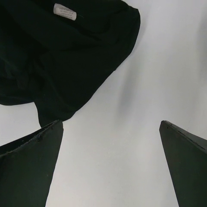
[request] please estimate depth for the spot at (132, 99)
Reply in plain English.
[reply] The z-distance from the camera to the spot at (132, 99) is 35.9 cm.
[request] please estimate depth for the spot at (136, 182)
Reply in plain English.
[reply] The z-distance from the camera to the spot at (136, 182) is 35.0 cm.
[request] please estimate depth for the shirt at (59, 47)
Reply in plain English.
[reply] The z-distance from the camera to the shirt at (59, 47) is 33.6 cm.
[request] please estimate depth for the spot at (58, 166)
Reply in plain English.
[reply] The z-distance from the camera to the spot at (58, 166) is 38.8 cm.
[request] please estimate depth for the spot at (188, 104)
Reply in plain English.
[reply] The z-distance from the camera to the spot at (188, 104) is 33.5 cm.
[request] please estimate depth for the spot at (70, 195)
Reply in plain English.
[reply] The z-distance from the camera to the spot at (70, 195) is 37.9 cm.
